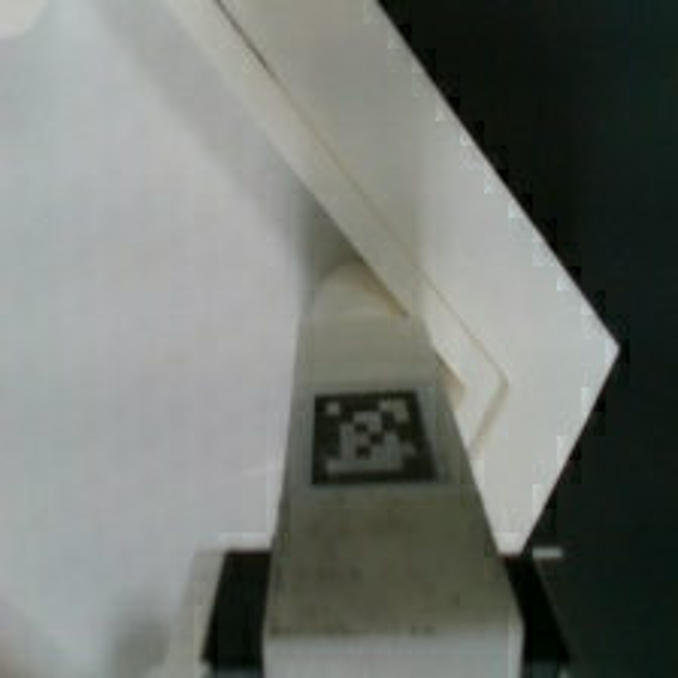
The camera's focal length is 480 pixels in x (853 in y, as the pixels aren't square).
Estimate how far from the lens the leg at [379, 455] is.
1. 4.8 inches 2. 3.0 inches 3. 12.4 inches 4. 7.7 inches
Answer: 2
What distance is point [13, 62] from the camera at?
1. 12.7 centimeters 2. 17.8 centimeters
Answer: 1
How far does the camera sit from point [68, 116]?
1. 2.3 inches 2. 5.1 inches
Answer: 2
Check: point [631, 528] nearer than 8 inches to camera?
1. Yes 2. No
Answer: 1
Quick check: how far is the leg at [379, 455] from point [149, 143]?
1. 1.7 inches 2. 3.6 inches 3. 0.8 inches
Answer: 2
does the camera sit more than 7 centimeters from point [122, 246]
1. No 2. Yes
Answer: 2
